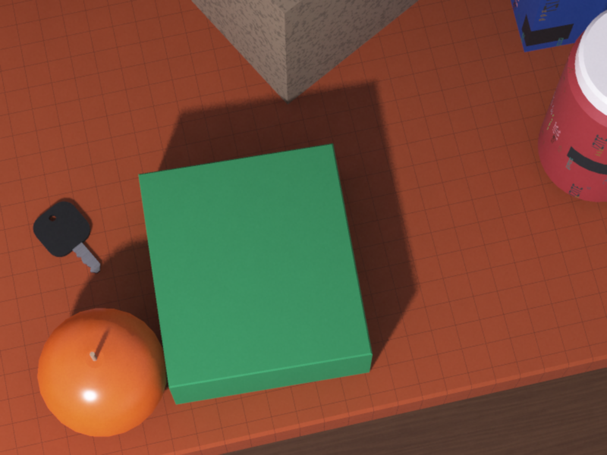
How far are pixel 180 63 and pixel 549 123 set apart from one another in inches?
8.61

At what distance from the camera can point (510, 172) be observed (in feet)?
2.87

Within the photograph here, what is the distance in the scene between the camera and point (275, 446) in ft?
5.25

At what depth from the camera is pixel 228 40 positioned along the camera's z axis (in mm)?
900

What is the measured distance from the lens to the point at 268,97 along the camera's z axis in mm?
889

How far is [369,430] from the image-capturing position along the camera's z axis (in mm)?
1606

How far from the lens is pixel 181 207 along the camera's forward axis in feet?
2.70

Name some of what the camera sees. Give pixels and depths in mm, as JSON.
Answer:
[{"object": "key", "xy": [65, 233], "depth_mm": 861}]

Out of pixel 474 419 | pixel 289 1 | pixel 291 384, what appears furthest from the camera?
pixel 474 419

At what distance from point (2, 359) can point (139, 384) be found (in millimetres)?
101

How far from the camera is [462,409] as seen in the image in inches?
63.48

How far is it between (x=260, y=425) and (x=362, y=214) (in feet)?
0.44

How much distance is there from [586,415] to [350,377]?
0.83 m

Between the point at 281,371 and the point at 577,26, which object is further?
the point at 577,26

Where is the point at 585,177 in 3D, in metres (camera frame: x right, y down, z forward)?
(0.153, -0.027, 0.832)

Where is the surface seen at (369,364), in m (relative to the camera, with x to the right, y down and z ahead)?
(0.035, 0.073, 0.819)

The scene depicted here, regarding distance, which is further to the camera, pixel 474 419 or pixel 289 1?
pixel 474 419

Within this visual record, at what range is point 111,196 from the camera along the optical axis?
87.1 centimetres
